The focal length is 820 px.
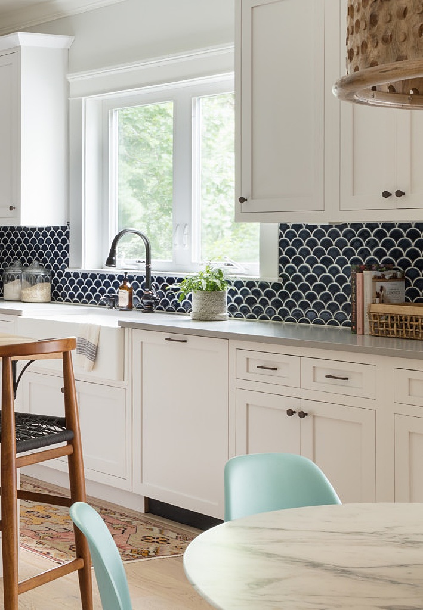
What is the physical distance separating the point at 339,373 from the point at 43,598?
1364 mm

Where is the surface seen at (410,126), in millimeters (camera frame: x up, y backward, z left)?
(658, -3037, -732)

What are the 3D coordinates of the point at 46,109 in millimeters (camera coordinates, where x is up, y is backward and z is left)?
(1192, -5016, 1005)

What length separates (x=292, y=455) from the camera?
6.66 feet

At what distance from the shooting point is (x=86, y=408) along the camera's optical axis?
4.15 metres

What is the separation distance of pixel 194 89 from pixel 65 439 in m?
2.37

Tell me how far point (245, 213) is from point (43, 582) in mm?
1774

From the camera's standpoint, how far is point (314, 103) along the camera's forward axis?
334 centimetres

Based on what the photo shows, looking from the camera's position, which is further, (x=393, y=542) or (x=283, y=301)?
(x=283, y=301)

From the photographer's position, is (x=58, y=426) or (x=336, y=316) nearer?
(x=58, y=426)

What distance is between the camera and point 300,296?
12.7 ft

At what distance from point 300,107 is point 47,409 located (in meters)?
2.10

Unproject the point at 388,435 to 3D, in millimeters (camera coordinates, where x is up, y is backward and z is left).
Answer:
(-462, -2906, -625)

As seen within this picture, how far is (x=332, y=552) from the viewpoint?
4.80 feet

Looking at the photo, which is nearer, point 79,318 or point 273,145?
point 273,145

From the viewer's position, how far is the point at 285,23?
11.3 feet

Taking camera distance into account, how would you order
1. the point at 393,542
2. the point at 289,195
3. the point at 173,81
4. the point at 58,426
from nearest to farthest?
the point at 393,542, the point at 58,426, the point at 289,195, the point at 173,81

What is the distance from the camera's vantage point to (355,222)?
3.33 m

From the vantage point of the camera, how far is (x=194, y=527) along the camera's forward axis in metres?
3.76

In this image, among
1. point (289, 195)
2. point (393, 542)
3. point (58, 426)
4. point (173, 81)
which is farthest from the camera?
point (173, 81)

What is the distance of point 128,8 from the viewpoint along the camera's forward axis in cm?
465

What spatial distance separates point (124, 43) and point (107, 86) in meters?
0.26

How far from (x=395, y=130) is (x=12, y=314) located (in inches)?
95.5
